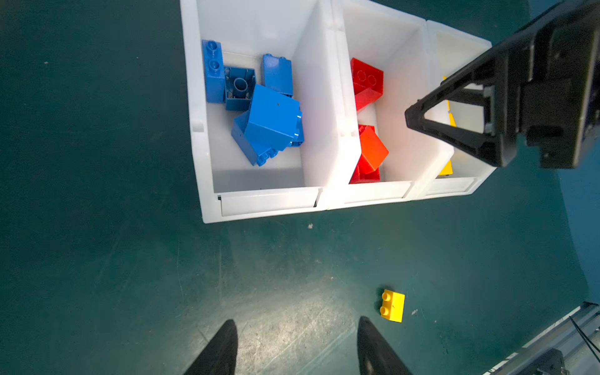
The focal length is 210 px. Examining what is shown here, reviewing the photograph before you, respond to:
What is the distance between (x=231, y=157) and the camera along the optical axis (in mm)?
216

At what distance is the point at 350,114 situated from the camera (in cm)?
18.0

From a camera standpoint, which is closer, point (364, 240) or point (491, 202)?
point (364, 240)

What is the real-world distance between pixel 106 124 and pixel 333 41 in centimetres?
20.8

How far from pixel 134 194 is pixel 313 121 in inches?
6.88

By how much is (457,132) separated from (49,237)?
12.61 inches

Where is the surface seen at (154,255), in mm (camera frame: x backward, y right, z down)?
(-186, -126, 48)

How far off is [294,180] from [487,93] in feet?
0.547

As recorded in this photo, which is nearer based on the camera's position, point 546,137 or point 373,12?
point 546,137

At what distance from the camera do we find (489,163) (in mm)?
139

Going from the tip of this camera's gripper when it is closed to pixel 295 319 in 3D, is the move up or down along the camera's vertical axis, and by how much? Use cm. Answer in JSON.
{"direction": "down", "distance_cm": 7.1}

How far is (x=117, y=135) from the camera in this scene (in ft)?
0.606

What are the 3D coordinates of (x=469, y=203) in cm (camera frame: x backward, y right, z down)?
(-34.6, 28.5, 0.9)

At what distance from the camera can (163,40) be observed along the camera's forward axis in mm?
205

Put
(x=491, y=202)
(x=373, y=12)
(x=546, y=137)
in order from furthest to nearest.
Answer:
(x=491, y=202) → (x=373, y=12) → (x=546, y=137)

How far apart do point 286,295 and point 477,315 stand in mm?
322

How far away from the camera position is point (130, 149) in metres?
0.187

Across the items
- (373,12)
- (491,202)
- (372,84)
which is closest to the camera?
(373,12)

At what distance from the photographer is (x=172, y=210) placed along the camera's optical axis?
0.194 meters

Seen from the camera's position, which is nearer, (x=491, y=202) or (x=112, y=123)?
(x=112, y=123)

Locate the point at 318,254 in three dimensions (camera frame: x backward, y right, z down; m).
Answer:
(-0.242, 0.025, 0.061)

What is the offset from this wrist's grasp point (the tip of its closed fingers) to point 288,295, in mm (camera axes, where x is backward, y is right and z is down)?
(-131, -7, 46)

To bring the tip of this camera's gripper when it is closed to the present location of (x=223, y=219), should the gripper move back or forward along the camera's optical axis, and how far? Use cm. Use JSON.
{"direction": "forward", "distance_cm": 8.6}

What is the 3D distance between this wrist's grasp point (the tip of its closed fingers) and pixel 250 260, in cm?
12.9

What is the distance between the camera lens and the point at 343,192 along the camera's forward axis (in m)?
0.207

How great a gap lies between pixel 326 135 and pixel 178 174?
142 millimetres

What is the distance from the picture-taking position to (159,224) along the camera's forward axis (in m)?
0.189
